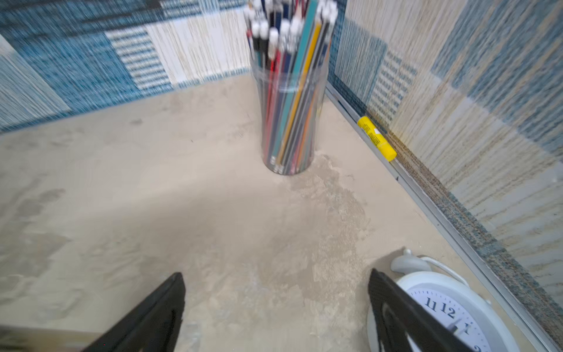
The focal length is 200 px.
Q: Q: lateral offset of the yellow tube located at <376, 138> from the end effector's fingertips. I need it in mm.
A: right by 178 mm
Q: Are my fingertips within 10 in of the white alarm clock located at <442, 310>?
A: yes
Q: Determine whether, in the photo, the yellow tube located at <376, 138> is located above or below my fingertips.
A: above
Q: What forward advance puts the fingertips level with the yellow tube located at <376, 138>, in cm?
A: 29.4 cm
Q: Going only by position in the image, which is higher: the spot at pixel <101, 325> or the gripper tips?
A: the gripper tips
